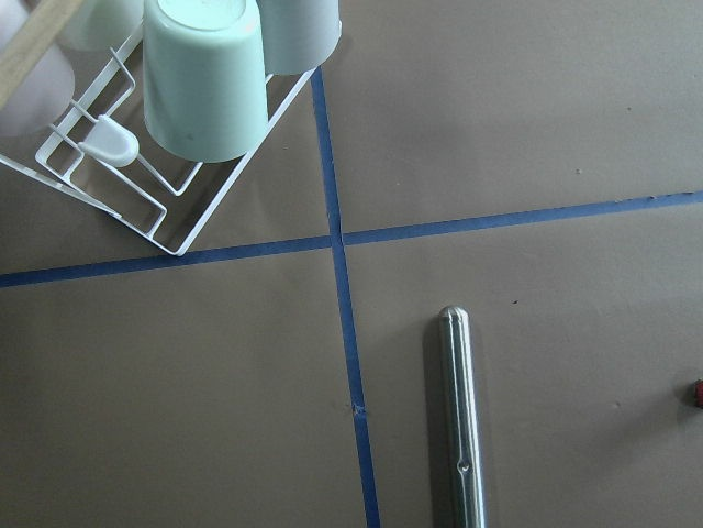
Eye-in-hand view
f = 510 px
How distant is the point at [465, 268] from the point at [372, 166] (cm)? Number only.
11.1
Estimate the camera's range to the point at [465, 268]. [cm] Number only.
40.9
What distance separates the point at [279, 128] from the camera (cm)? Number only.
40.9
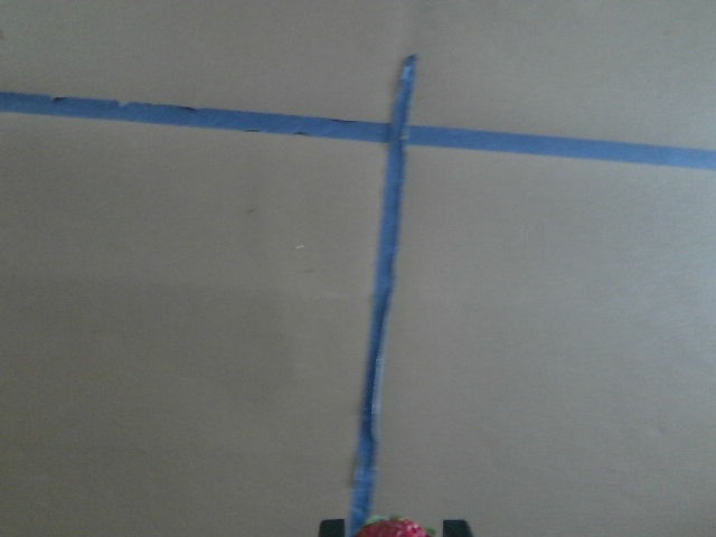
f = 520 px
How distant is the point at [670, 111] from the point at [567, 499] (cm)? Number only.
20.1
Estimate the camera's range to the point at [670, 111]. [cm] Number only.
26.6
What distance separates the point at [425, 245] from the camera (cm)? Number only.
25.2
